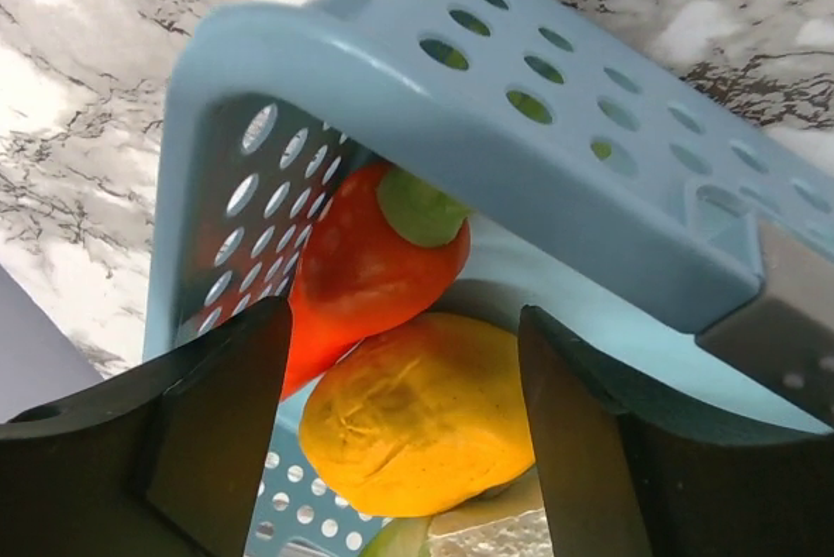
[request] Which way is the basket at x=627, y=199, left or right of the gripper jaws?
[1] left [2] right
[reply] 2
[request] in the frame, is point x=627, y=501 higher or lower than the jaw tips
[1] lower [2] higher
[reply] 1
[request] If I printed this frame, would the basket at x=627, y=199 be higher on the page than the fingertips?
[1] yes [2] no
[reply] 1
